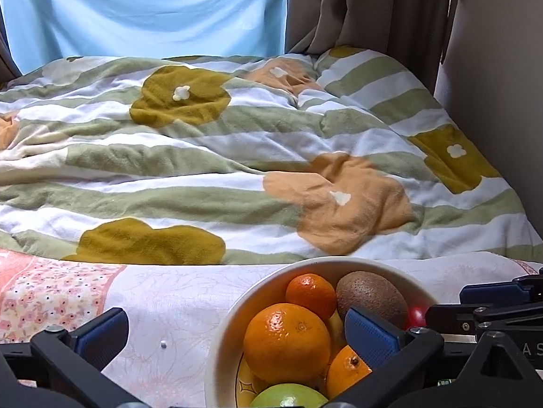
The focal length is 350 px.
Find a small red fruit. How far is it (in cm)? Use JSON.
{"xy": [416, 317], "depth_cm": 23.9}
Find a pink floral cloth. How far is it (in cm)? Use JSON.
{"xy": [54, 295], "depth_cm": 28.6}
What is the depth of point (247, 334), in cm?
22.5
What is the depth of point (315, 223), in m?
0.584
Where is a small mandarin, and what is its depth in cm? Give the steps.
Location: (311, 295)
Edges: (289, 282), (336, 305)
Span in the image = √((336 - 289)² + (305 - 282)²) = 52 px
True span ≈ 4.0 cm
Depth = focal length × true span / span in the image = 350 × 4.0 / 52 = 26.9 cm
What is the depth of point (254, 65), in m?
1.044
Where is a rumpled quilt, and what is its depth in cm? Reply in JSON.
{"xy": [195, 150], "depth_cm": 71.4}
